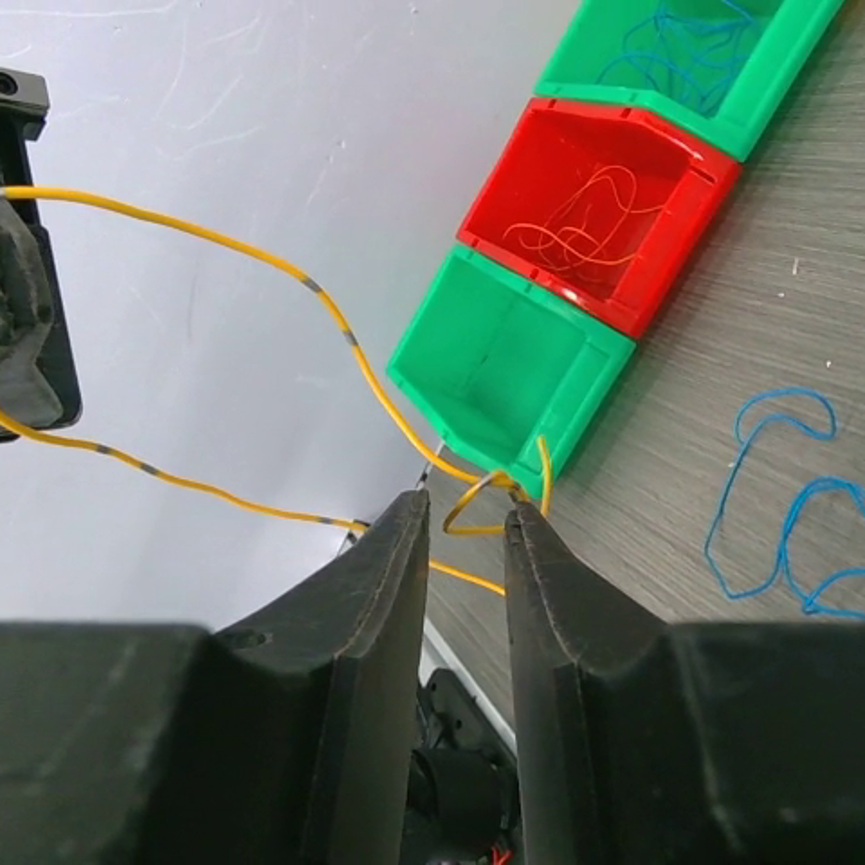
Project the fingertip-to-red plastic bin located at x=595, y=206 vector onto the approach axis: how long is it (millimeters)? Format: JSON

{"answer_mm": 398}

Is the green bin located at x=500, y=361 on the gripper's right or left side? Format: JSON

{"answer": "right"}

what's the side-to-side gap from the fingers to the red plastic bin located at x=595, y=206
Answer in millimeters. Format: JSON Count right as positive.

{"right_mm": 92}

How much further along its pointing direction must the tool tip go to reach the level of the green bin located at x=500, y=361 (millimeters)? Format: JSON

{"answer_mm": 337}

